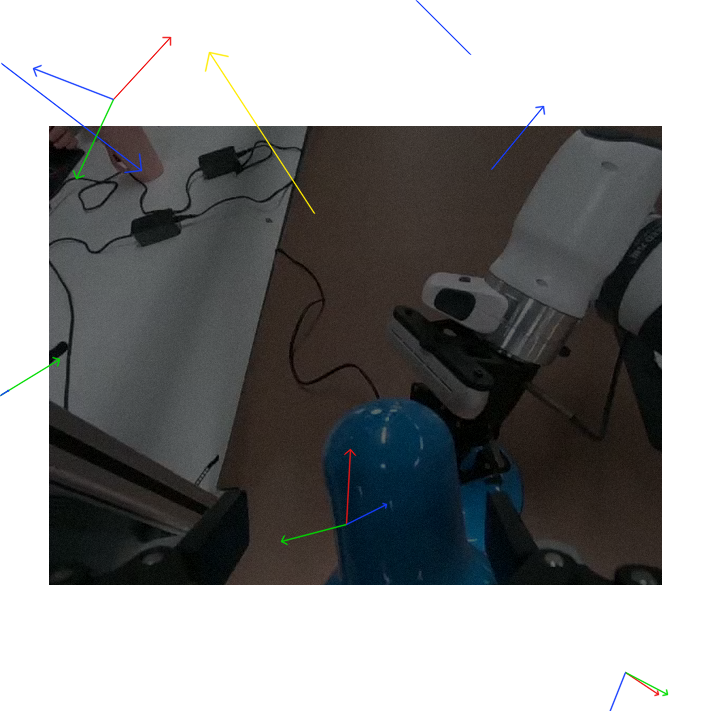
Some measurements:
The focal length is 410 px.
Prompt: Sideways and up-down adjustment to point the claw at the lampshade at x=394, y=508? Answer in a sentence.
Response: Lining the jaws up with the lampshade at x=394, y=508 requires a translation of 0.9 cm to the right and 0.1 cm down.

